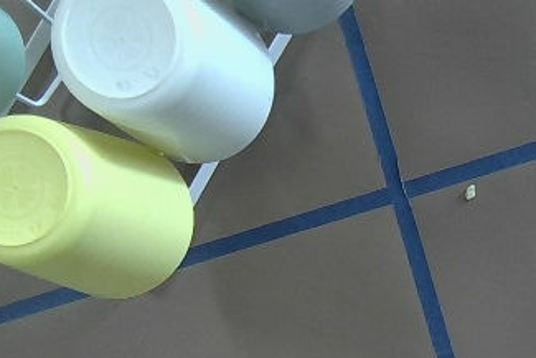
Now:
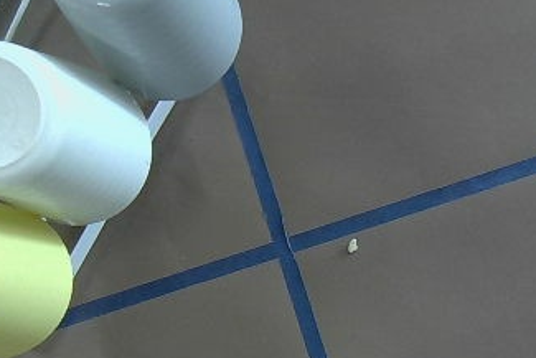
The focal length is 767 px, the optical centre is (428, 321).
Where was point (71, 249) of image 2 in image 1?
[189, 189]
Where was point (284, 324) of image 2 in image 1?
[397, 272]
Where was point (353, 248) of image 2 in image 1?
[471, 195]
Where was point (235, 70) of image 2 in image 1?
[354, 3]
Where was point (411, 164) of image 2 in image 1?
[535, 106]
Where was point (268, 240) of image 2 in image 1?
[382, 184]
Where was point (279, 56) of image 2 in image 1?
out of view
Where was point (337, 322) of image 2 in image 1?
[452, 272]
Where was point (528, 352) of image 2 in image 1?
out of view
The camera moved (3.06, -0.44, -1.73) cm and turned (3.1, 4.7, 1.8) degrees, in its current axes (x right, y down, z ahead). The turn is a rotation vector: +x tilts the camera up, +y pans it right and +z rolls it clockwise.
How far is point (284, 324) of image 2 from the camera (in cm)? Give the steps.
In image 1: (397, 272)
Lens distortion: small
Corrected for the turn = (397, 272) rotated by (-3.1, -4.7, -1.8) degrees = (333, 315)
Shift in x = 333 - 284 = 49 px
Pixels from centre = 333 - 428 = -95 px
Depth = (focal length * move right - pixels from centre * move ahead) / shift = (767 * 3.06 - (-95) * (-1.73)) / 49 = (2347.02 - 164.35) / 49 = 2182.67 / 49 = 44.5 cm
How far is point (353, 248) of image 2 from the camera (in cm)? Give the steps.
In image 1: (471, 195)
Lens distortion: small
Corrected for the turn = (471, 195) rotated by (-3.1, -4.7, -1.8) degrees = (405, 237)
Shift in x = 405 - 353 = 52 px
Pixels from centre = 405 - 428 = -23 px
Depth = (focal length * move right - pixels from centre * move ahead) / shift = (767 * 3.06 - (-23) * (-1.73)) / 52 = (2347.02 - 39.79) / 52 = 2307.23 / 52 = 44.4 cm
